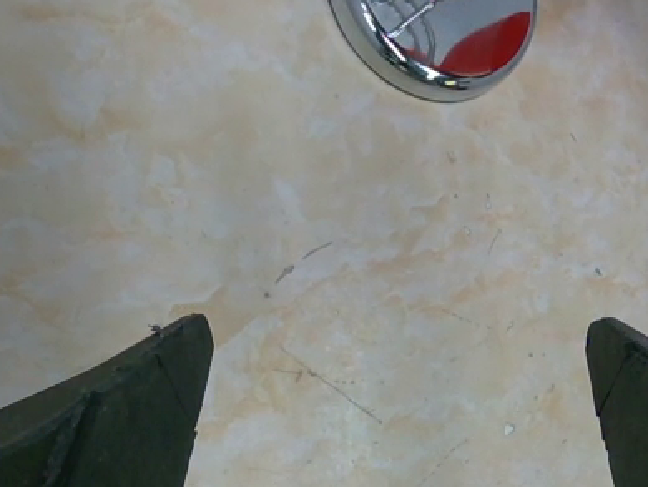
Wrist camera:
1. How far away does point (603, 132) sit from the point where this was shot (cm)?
45.4 cm
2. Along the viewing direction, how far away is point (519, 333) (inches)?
16.2 in
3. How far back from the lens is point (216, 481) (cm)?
33.3 cm
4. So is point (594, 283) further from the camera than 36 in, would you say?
No
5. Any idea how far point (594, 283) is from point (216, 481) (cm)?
28.0 cm
